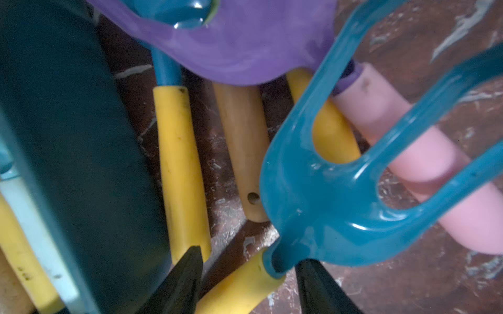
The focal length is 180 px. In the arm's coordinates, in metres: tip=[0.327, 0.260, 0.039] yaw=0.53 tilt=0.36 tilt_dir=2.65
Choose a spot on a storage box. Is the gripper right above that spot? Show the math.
Storage box: at (68, 136)
Going straight down, the gripper lands at: (255, 225)
Gap right in the image ~ -0.070 m
Gap up in the image ~ 0.060 m
Image right, in the arm's axes = (cos(yaw), sin(yaw)) = (cos(0.53), sin(0.53)) = (0.863, 0.506)
Image up, in the arm's axes = (-sin(yaw), cos(yaw)) = (-0.506, 0.863)
Move = gap right * image right + gap up * image up = -0.070 * (0.863, 0.506) + 0.060 * (-0.506, 0.863) = (-0.091, 0.016) m
New position = tip + move = (0.327, 0.260) + (-0.091, 0.016) = (0.236, 0.276) m
Distance to move = sqrt((-0.091)**2 + 0.016**2) = 0.092 m
Lined up (within 0.02 m)? 0.092 >= 0.02, so no
